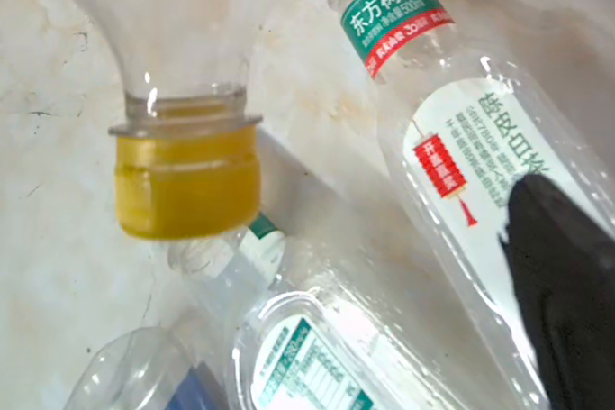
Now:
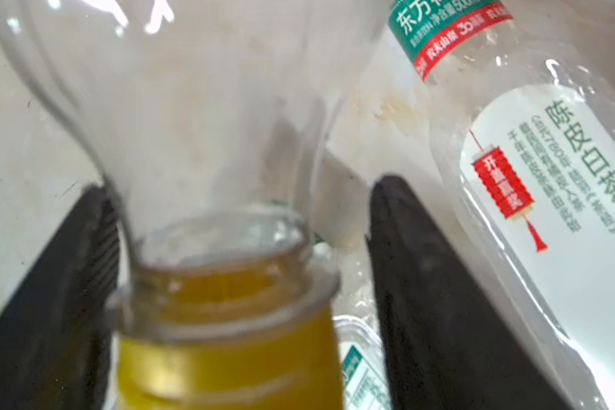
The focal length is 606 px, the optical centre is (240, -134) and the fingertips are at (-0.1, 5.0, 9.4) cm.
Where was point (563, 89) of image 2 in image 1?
[494, 83]
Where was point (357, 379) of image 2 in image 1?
[305, 348]
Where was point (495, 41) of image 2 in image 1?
[438, 44]
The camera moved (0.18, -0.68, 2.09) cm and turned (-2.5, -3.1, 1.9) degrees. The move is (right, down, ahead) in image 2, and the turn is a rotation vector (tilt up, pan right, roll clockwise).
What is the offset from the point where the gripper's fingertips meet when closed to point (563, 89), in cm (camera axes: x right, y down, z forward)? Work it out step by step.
Same point in image 1: (494, 83)
Lens distortion: small
Without the rotation = (494, 83) rotated by (2.5, 3.1, -1.9) degrees = (536, 49)
Shift in y = 49 − 89 = -40 px
Pixels from centre = 49 − (-134) = 183 px
Depth = (focal length × move down − pixels from centre × move ahead) / shift = (606 × (-0.68) − 183 × 2.09) / (-40) = (-412.08 − 382.47) / (-40) = -794.55 / (-40) = 19.9 cm
Right of the camera ≈ 10.6 cm
Down from the camera ≈ 6.9 cm
Offset = (right, down, depth) − fingertips = (10.6, 6.9, 19.9) − (-0.1, 5.0, 9.4) = (10.7, 1.9, 10.5) cm
Between the fingers? no
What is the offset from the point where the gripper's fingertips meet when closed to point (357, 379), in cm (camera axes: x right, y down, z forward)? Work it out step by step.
Same point in image 1: (305, 348)
Lens distortion: small
Without the rotation = (305, 348) rotated by (2.5, 3.1, -1.9) degrees = (351, 307)
Shift in y = 307 − 379 = -72 px
Pixels from centre = 307 − (-134) = 441 px
Depth = (focal length × move down − pixels from centre × move ahead) / shift = (606 × (-0.68) − 441 × 2.09) / (-72) = (-412.08 − 921.69) / (-72) = -1333.77 / (-72) = 18.5 cm
Right of the camera ≈ 3.6 cm
Down from the camera ≈ 14.7 cm
Offset = (right, down, depth) − fingertips = (3.6, 14.7, 18.5) − (-0.1, 5.0, 9.4) = (3.7, 9.7, 9.1) cm
Between the fingers? no
